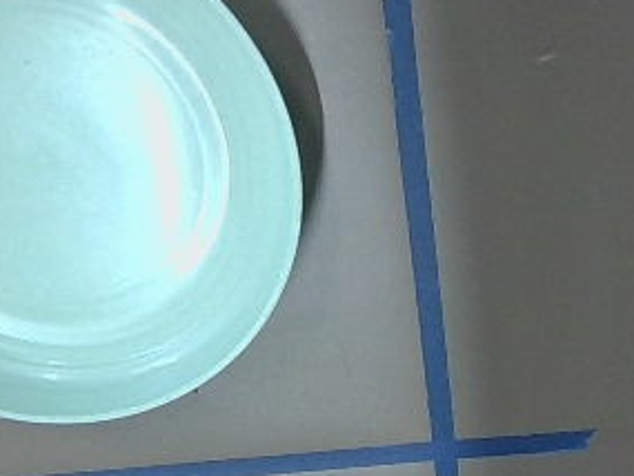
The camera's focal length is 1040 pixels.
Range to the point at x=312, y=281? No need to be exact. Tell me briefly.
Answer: About 16 in from the camera.
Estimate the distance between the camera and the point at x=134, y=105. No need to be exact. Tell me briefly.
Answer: Approximately 15 in.
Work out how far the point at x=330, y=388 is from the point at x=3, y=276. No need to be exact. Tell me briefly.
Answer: Best guess: 5 in.
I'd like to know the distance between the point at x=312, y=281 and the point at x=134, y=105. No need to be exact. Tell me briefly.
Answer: Approximately 4 in.
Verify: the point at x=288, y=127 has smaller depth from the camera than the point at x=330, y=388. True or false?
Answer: True
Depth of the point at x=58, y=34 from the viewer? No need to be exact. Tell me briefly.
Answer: 15 in from the camera.
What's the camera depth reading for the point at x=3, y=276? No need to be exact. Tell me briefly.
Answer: Depth: 16 in.
